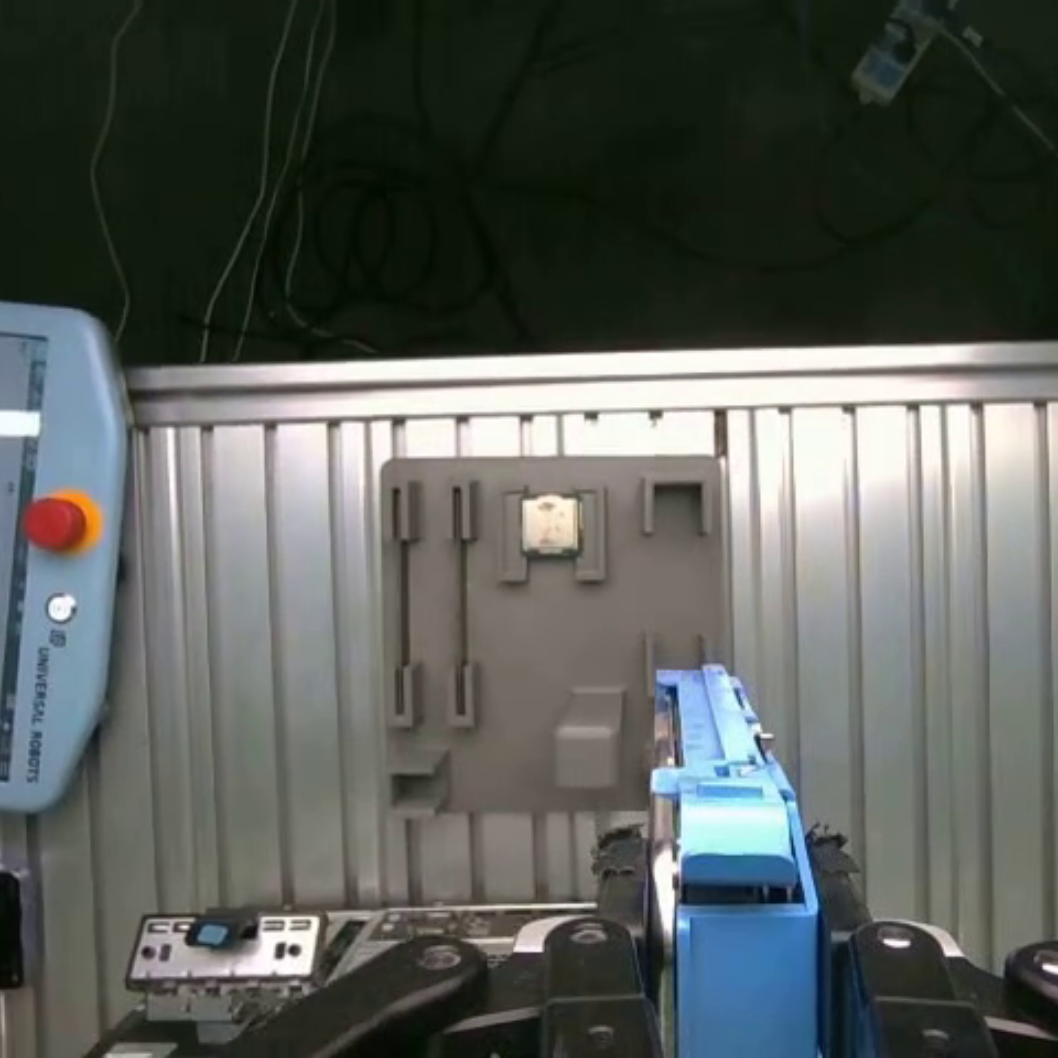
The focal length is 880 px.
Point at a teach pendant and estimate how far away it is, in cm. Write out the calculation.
Pixel: (16, 598)
Edges: (39, 307), (39, 812)
Apparent size = 812 − 307 = 505 px
Real size ≈ 29.3 cm
Distance from the camera = focal length × real size ÷ apparent size = 880 × 29.3 ÷ 505 = 51.1 cm
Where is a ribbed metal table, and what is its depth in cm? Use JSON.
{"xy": [1006, 664], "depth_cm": 54.0}
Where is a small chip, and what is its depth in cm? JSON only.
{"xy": [549, 521], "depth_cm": 51.7}
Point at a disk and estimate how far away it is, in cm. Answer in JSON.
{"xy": [724, 847], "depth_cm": 12.9}
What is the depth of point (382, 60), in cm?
134.8
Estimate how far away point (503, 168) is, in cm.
134.9
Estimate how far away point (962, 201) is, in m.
1.355
